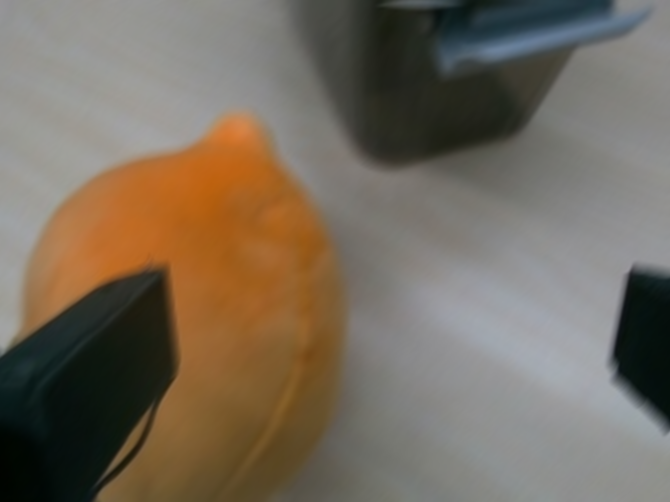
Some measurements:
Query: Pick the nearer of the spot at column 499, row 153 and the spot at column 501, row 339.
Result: spot at column 501, row 339
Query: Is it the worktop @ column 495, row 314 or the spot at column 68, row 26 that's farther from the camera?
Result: spot at column 68, row 26
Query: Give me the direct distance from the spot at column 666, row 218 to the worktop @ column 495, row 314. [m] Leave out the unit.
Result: 0.130
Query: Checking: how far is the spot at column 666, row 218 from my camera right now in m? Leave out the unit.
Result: 0.264
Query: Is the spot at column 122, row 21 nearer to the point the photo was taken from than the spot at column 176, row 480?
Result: No.
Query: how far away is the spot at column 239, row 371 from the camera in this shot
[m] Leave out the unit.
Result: 0.143
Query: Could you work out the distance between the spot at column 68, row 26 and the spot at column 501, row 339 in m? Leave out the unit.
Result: 0.389
